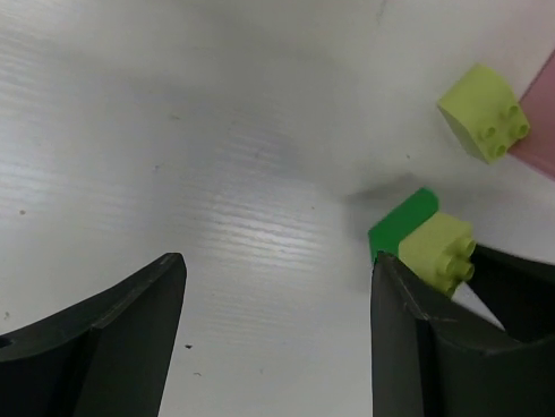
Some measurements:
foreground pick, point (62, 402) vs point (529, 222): Point (62, 402).
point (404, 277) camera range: 12.6 cm.
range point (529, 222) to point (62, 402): 33.4 cm.
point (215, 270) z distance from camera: 25.5 cm.
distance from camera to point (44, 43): 17.7 cm.
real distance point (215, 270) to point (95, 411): 16.7 cm.
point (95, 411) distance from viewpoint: 8.8 cm.
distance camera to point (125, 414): 10.5 cm.
